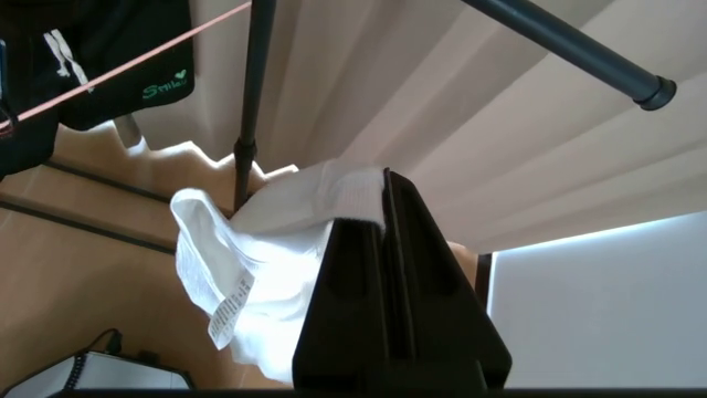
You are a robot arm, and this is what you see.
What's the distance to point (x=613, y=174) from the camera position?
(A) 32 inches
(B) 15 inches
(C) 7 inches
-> A
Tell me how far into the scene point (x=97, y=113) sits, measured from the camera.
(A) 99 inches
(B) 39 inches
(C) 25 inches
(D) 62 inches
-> C
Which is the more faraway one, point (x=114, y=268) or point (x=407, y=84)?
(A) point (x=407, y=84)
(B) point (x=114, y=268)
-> B
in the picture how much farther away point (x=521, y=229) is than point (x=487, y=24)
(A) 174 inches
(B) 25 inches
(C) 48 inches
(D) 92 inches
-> B
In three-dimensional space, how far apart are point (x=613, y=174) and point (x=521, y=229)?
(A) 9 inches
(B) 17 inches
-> B
